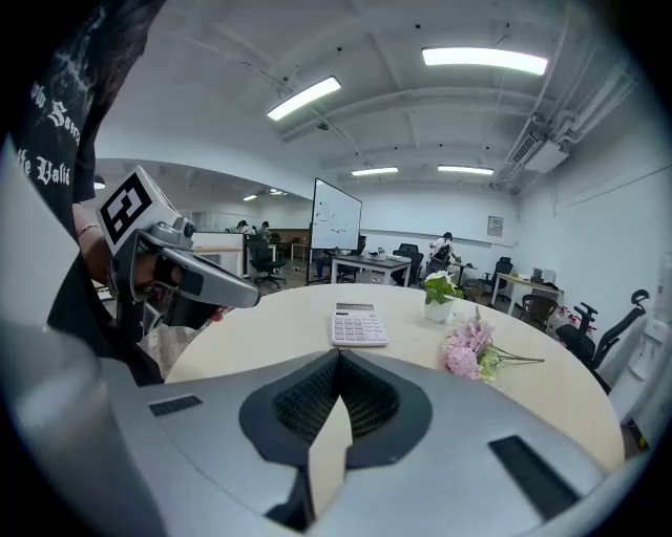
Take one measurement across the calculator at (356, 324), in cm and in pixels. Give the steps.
Actual span ≈ 11.8 cm
Edges: (332, 324), (382, 325)
Span in pixels = sqrt((382 - 332)^2 + (325 - 324)^2) = 50 px
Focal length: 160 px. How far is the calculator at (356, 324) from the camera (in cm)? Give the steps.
Depth = focal length * actual span / span in pixels = 160 * 11.8 / 50 = 37.8 cm
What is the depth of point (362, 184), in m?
5.063
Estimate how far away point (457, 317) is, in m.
0.343
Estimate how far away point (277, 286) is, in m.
3.012
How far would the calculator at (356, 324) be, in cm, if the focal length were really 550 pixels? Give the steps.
Depth = focal length * actual span / span in pixels = 550 * 11.8 / 50 = 129.8 cm
